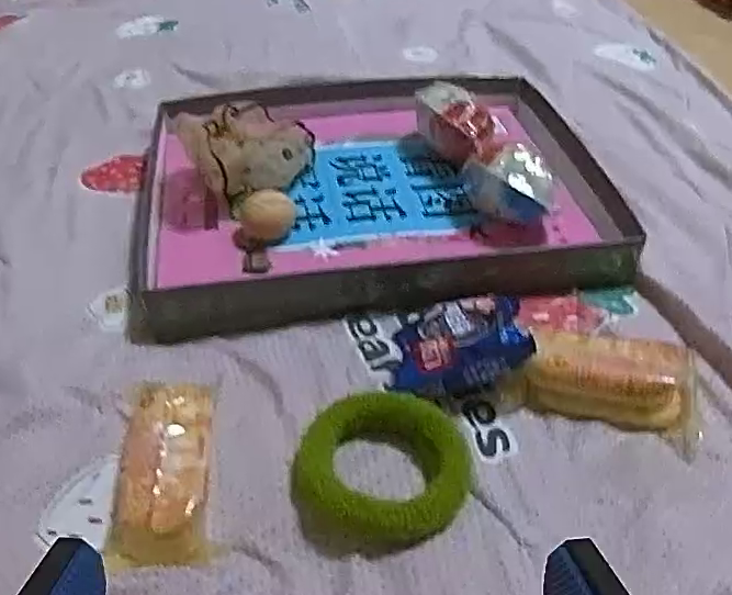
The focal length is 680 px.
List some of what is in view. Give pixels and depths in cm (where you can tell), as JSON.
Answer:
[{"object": "tray", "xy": [386, 284], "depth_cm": 37.8}, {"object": "pouch", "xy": [249, 147], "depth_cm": 43.3}, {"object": "green ring", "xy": [381, 473]}]

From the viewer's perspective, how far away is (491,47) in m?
0.645

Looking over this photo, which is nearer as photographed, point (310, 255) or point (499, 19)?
point (310, 255)

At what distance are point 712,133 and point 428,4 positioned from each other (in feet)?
1.178

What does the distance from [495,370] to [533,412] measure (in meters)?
0.030

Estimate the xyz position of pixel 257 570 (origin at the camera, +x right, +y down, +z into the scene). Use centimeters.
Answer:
(-4.4, 11.1, 25.8)

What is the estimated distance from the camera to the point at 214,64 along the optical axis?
60.6 cm

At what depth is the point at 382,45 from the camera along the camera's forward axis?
640 mm

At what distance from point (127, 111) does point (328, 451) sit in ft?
1.293

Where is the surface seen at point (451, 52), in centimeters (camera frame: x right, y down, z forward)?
(8.5, -24.1, 63.1)

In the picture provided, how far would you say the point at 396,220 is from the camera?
44.3 cm

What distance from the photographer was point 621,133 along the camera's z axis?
549 millimetres

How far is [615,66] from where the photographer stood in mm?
644

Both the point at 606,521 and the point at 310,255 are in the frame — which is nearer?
the point at 606,521

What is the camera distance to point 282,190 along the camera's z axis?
0.468m

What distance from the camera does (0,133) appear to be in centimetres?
53.1

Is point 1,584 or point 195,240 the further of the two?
point 195,240

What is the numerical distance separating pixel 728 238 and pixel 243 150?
34.2 centimetres
